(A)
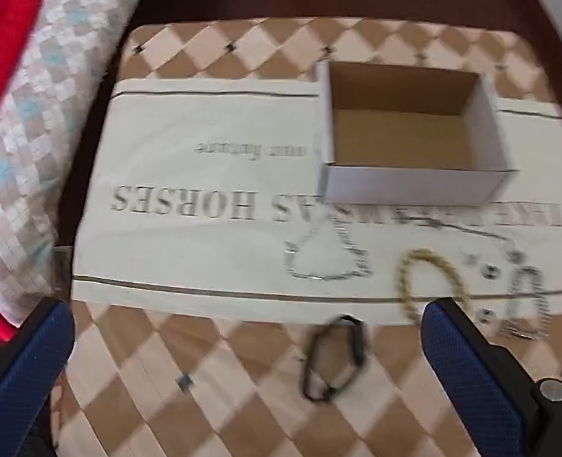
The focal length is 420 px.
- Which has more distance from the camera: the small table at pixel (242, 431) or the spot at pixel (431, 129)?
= spot at pixel (431, 129)
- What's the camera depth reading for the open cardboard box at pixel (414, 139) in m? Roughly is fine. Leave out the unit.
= 0.44
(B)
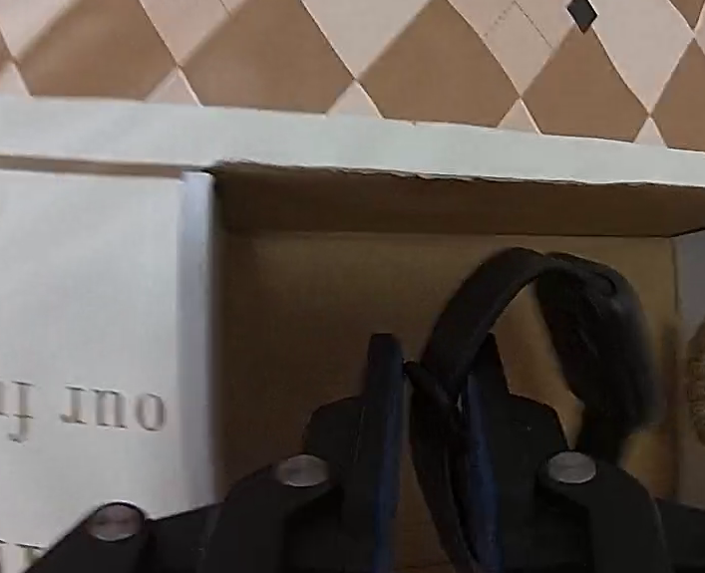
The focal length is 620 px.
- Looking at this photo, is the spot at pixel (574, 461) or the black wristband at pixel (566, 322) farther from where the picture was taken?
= black wristband at pixel (566, 322)
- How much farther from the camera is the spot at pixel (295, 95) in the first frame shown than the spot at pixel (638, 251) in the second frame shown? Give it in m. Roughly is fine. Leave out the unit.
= 0.24
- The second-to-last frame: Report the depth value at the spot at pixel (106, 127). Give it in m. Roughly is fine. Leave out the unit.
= 0.44
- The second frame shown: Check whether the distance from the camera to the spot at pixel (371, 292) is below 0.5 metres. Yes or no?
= yes
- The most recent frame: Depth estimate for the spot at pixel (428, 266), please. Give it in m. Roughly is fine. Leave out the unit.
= 0.20
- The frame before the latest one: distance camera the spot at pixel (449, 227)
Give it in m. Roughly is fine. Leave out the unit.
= 0.40
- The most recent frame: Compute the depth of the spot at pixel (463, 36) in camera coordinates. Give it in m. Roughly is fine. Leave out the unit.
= 0.21
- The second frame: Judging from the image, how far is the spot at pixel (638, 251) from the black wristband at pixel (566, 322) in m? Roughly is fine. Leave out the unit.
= 0.11
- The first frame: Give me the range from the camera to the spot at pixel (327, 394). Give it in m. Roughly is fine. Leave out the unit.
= 0.34
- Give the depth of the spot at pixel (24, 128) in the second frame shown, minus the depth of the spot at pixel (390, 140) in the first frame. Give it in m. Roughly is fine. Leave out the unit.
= -0.26
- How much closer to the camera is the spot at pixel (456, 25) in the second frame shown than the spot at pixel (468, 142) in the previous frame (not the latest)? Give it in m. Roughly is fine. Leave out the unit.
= 0.23
